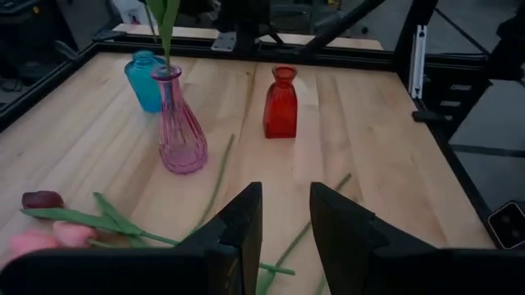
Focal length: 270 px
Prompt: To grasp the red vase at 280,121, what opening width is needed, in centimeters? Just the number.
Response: 4.8

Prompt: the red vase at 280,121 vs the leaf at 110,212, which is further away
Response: red vase

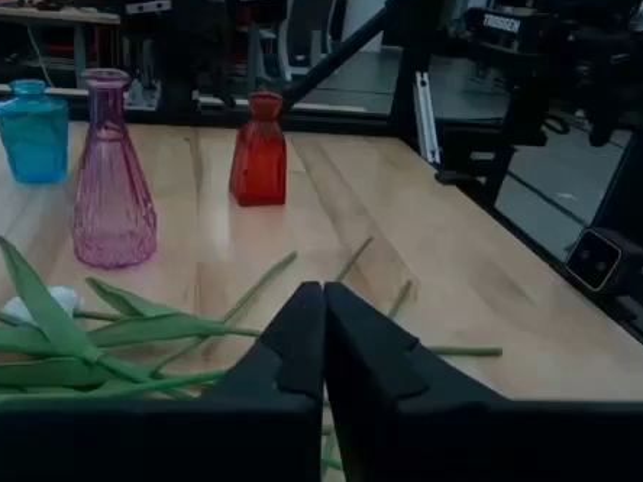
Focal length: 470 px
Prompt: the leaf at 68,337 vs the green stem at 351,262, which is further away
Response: green stem

